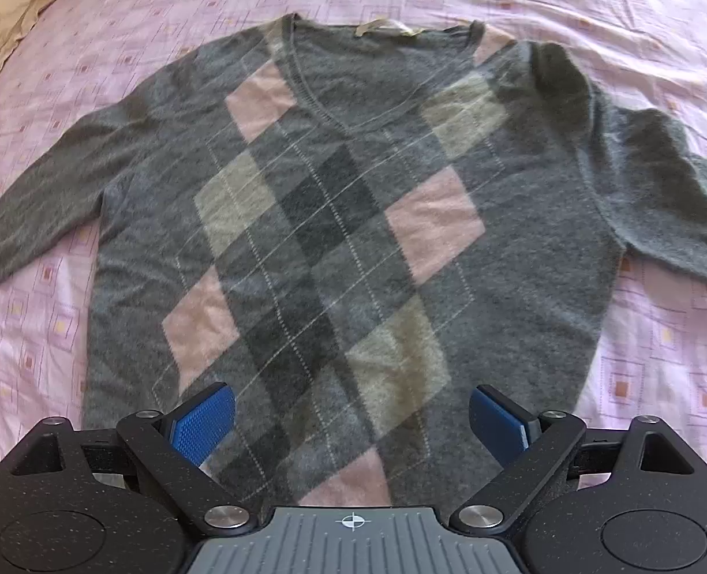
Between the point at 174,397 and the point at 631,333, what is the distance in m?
0.329

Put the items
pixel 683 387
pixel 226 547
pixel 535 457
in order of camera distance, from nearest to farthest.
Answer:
pixel 226 547 → pixel 535 457 → pixel 683 387

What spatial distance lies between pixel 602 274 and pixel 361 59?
266mm

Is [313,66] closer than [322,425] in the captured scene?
No

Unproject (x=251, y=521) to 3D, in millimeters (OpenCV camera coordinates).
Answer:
(-16, 38, 60)

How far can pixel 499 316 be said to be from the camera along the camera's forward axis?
10.52 inches

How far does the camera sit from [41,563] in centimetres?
4.0

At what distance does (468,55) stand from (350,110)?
0.388ft

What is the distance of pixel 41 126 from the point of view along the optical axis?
406 mm

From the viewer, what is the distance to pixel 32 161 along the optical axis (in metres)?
0.387

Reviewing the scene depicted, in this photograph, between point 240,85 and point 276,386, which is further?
point 240,85

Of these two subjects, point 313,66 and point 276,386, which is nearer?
point 276,386

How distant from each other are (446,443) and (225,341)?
0.535 feet

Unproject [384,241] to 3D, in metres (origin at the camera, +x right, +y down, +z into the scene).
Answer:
(0.021, -0.031, 0.292)

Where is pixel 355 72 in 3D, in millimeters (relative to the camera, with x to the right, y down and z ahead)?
(1, -184, 338)

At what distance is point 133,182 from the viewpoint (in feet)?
1.101

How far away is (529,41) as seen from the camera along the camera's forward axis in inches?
13.11

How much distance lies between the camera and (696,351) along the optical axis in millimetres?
245

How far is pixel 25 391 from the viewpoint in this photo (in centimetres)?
31.7

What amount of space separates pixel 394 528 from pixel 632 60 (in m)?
0.448

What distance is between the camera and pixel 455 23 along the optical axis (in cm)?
34.7

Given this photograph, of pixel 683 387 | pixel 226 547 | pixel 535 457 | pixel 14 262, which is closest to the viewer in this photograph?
pixel 226 547

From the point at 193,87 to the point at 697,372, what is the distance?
1.624 ft
